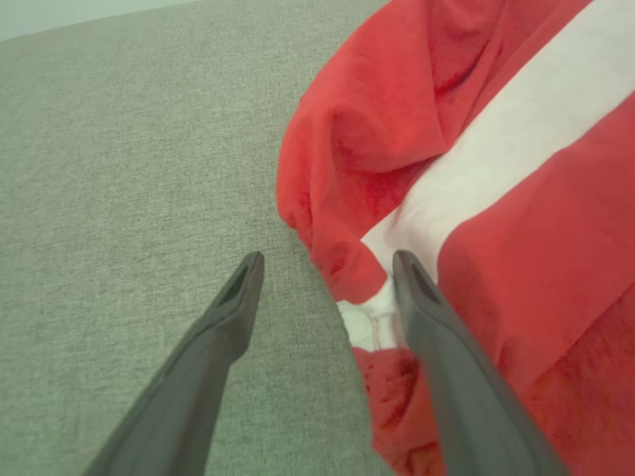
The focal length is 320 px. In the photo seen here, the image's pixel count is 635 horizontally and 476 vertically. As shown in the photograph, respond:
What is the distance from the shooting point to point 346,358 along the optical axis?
0.118 m

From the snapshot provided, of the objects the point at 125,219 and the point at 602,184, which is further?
the point at 125,219

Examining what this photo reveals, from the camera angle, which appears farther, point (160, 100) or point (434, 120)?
point (160, 100)

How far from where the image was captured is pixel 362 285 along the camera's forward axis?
112 mm

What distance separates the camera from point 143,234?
0.145 meters

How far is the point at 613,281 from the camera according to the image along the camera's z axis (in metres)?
0.099

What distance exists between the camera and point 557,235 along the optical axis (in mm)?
107

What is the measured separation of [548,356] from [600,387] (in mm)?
18

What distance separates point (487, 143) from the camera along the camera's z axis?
13.0 cm

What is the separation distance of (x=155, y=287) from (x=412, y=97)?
0.129 m

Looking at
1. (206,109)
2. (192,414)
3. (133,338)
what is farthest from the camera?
(206,109)

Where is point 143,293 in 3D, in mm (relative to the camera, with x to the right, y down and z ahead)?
(-72, 23, 133)

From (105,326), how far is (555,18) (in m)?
0.227

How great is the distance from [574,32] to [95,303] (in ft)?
0.752

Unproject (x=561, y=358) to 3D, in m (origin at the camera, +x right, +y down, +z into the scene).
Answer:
(0.080, 0.039, 0.099)

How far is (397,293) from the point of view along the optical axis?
11.2 cm

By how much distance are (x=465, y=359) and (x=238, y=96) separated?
6.94 inches

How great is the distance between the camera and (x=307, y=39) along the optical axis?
0.212 meters

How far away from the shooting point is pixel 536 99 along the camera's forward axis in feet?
0.425

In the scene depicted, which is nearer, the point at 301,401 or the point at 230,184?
the point at 301,401

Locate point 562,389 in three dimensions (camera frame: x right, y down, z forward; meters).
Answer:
(0.077, 0.047, 0.094)

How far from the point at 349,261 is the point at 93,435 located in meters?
0.112

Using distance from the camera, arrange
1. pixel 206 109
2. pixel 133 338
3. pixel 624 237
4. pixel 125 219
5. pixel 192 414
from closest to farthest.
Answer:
pixel 192 414, pixel 624 237, pixel 133 338, pixel 125 219, pixel 206 109
